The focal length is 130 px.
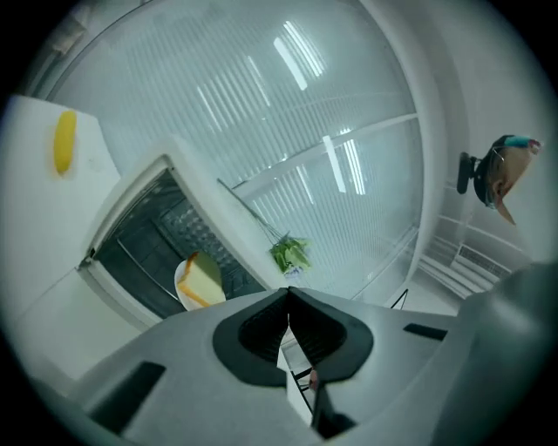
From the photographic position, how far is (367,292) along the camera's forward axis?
1.02 metres

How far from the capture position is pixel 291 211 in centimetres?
49.4

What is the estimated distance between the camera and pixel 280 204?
0.47 m

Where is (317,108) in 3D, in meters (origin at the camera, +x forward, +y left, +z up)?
(0.381, -0.130, 0.414)

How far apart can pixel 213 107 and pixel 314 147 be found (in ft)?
1.17

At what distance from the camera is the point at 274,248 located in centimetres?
32.8

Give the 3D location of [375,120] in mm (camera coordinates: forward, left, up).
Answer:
(463, -453, 495)

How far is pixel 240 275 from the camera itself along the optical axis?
439 mm

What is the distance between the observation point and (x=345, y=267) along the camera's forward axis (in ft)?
2.42

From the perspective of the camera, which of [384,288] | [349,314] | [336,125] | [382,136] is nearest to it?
[349,314]

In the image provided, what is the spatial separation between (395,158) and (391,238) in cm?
58.8

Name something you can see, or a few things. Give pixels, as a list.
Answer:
- round white plate (184, 300)

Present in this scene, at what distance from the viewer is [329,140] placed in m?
0.44

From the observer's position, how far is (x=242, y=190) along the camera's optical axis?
1.313 feet

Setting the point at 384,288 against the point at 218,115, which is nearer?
the point at 218,115

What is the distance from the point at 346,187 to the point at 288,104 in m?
0.41

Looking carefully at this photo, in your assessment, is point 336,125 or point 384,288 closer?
point 336,125

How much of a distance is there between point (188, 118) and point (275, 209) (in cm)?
40.9
